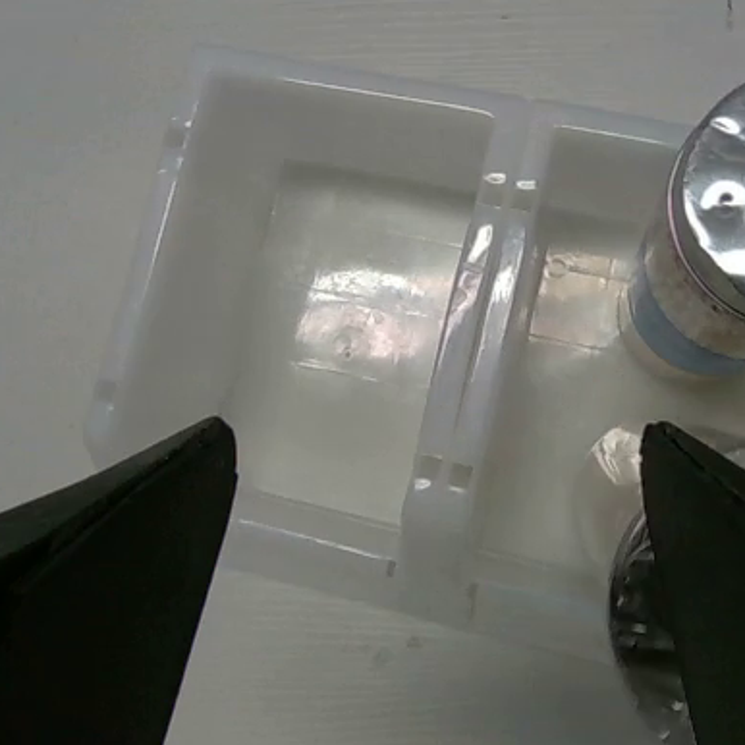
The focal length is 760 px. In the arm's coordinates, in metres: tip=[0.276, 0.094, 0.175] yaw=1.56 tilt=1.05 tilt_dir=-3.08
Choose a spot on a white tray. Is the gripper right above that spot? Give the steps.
White tray: at (334, 83)
Where the gripper would land: (482, 452)
Gap right in the image ≈ -0.051 m
Gap up in the image ≈ 0.122 m
Image right, in the arm's axes = (cos(yaw), sin(yaw)) = (cos(1.56), sin(1.56)) = (0.011, 1.000)
Image up, in the arm's axes = (-sin(yaw), cos(yaw)) = (-1.000, 0.011)
Move = gap right × image right + gap up × image up = -0.051 × (0.011, 1.000) + 0.122 × (-1.000, 0.011) = (-0.123, -0.050) m
Goal = tip + move = (0.276, 0.094) + (-0.123, -0.050) = (0.153, 0.044) m
Distance to move = √((-0.123)² + (-0.050)²) = 0.133 m
Lined up (within 0.02 m)? 0.133 ≥ 0.02, so no
